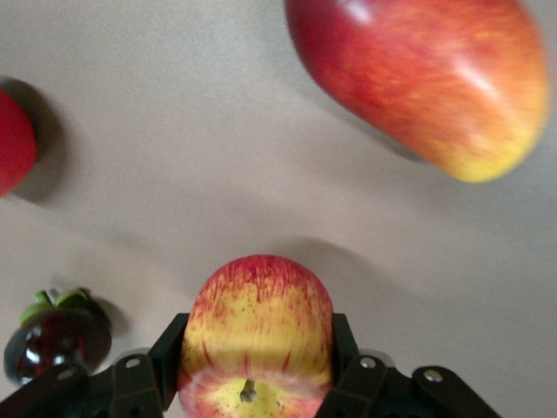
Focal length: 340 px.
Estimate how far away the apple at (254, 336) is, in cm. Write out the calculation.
Physical size ≈ 6.0 cm
Opposite edges: (184, 336), (332, 336)
Apparent size = 332 - 184 = 148 px
Depth = focal length · physical size / apparent size = 340 · 6.0 / 148 = 13.8 cm
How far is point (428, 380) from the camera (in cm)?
10.2
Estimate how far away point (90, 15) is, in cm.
18.7
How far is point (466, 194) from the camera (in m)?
0.175
